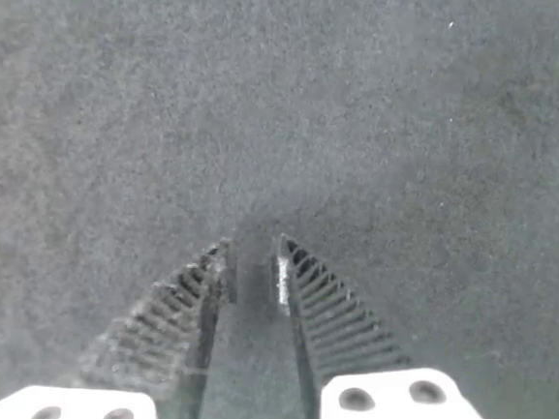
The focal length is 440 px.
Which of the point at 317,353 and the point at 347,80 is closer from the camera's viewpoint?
the point at 317,353

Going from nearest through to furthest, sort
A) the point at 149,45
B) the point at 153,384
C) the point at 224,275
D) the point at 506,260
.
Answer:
the point at 153,384 → the point at 224,275 → the point at 149,45 → the point at 506,260

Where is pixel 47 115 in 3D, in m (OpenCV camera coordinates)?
(-0.069, -0.028, 0.129)

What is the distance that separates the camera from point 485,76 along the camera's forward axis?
0.149 metres

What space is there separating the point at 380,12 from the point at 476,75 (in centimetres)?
3.9

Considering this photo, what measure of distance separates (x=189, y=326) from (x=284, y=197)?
6.3 centimetres

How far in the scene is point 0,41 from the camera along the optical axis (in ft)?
0.415

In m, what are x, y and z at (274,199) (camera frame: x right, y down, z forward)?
(-0.002, -0.003, 0.141)

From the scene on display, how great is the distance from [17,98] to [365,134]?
107mm

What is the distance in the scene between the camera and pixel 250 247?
0.460 feet

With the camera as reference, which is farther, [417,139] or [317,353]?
[417,139]

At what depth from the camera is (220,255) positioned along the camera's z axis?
0.364 ft

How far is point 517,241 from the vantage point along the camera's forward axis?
15.5 centimetres

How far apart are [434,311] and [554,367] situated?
0.050m

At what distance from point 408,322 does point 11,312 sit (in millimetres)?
125

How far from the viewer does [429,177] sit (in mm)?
148

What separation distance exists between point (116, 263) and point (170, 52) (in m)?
0.067

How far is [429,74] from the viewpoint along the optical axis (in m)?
0.146

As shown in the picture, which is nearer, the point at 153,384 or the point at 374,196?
the point at 153,384

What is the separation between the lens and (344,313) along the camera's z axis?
0.100 meters

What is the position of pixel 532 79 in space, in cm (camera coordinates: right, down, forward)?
(8.6, -4.4, 15.1)

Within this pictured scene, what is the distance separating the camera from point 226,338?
0.463ft

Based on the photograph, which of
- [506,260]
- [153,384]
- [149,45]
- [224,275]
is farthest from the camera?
[506,260]
